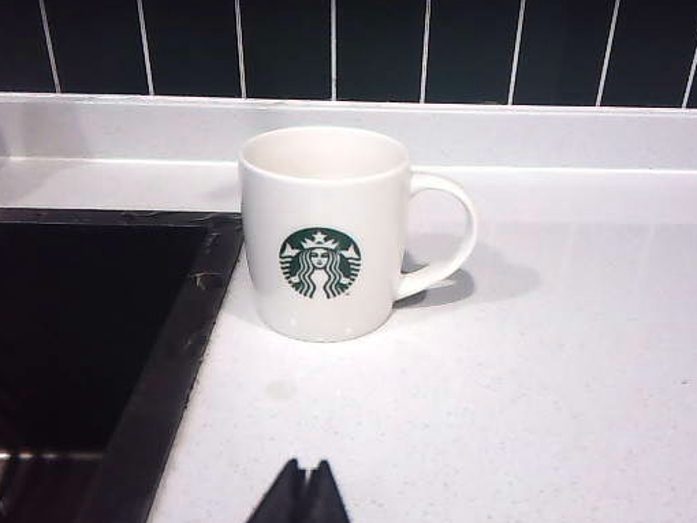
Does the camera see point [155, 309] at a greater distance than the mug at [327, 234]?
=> yes
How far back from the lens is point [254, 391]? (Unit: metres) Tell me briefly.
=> Along the camera's viewing axis, point [254, 391] is 0.291m out.
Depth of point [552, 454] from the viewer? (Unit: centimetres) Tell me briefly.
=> Looking through the camera, point [552, 454] is about 25.8cm away.
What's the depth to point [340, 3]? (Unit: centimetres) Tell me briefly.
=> The range from the camera to point [340, 3] is 50.1cm.
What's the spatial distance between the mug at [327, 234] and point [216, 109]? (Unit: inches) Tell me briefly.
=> Measured in 3D, the distance from the mug at [327, 234] to point [216, 109] is 11.3in.
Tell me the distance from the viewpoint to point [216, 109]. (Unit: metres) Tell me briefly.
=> Point [216, 109] sits 0.530m from the camera.
